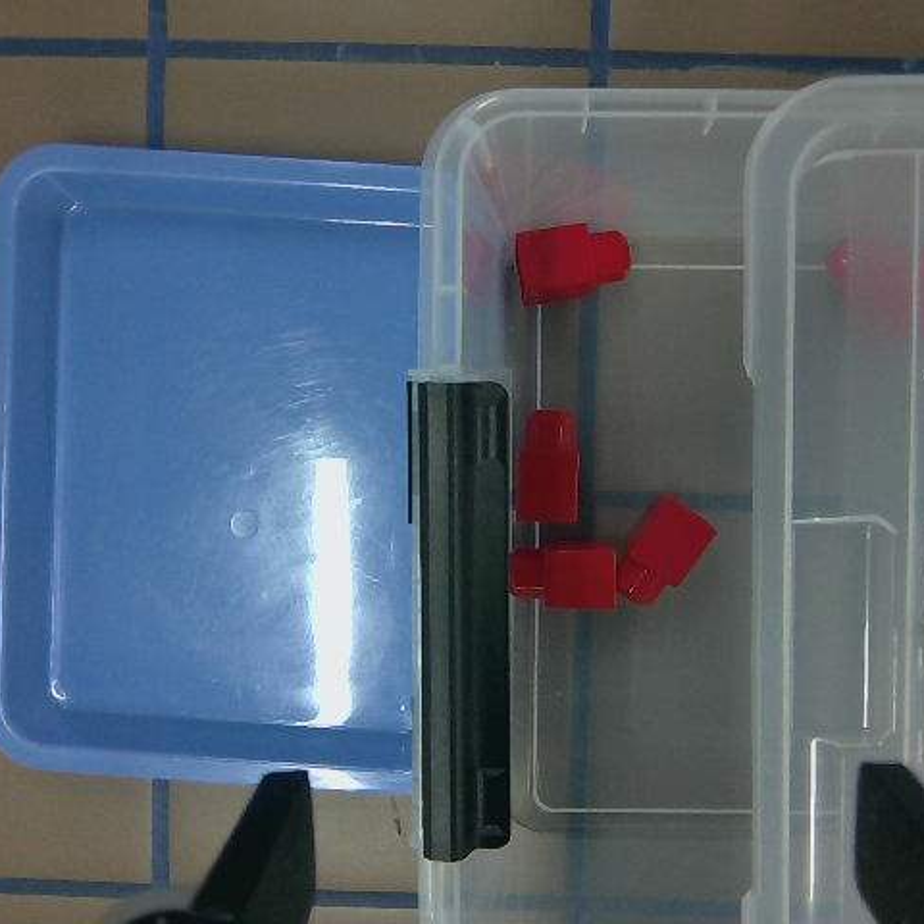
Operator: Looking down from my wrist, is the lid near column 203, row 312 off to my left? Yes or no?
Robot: Yes
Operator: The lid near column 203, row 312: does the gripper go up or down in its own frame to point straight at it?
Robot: Up
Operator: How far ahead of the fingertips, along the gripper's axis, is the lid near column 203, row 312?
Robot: Roughly 33.2 centimeters
